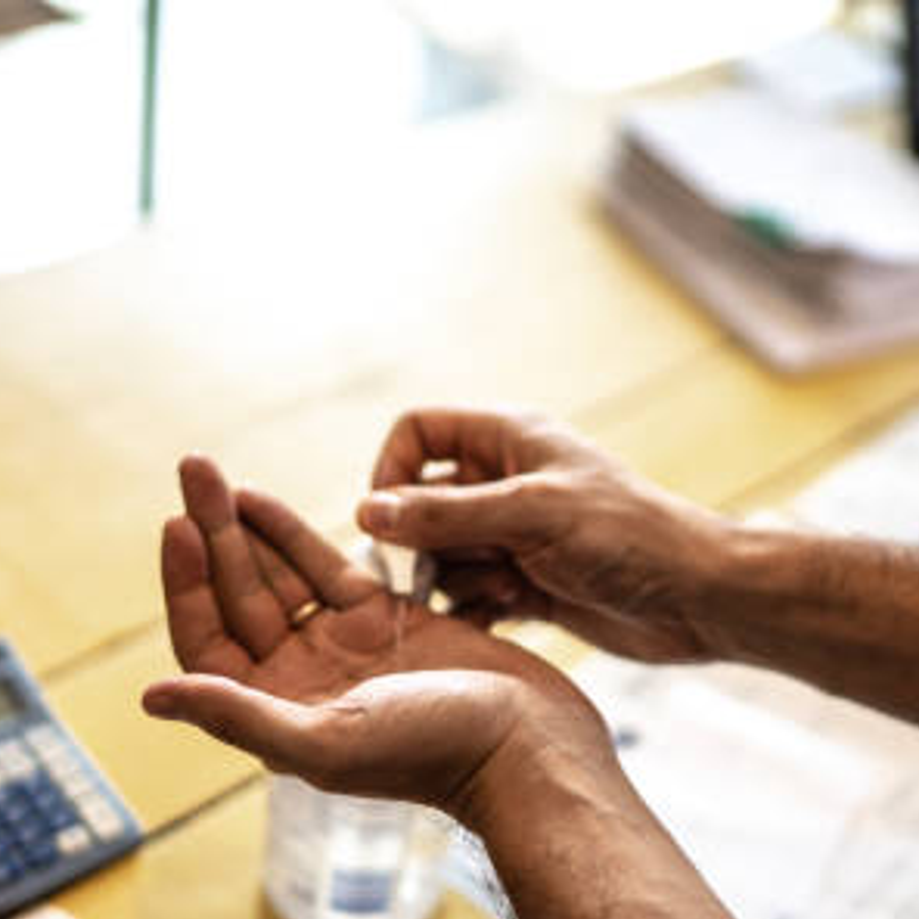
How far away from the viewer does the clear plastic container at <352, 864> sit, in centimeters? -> 103.9 cm
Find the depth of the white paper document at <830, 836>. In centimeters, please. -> 115.4 cm
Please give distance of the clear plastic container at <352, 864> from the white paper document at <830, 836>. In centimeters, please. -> 25.6 cm
